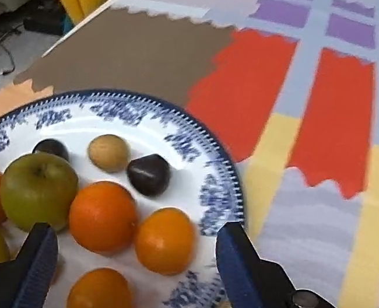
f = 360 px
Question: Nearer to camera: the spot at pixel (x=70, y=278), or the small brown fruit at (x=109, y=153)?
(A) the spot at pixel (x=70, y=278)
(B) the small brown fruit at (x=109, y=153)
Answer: (A)

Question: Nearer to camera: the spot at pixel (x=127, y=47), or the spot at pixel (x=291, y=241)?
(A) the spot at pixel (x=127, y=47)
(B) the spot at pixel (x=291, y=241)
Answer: (B)

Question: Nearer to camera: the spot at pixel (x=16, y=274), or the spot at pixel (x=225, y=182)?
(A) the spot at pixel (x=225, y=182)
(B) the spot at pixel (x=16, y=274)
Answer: (B)

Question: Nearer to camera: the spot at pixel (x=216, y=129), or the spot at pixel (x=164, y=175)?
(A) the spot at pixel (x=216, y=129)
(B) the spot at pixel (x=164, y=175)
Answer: (B)

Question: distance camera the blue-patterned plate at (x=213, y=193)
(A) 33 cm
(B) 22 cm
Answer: (B)

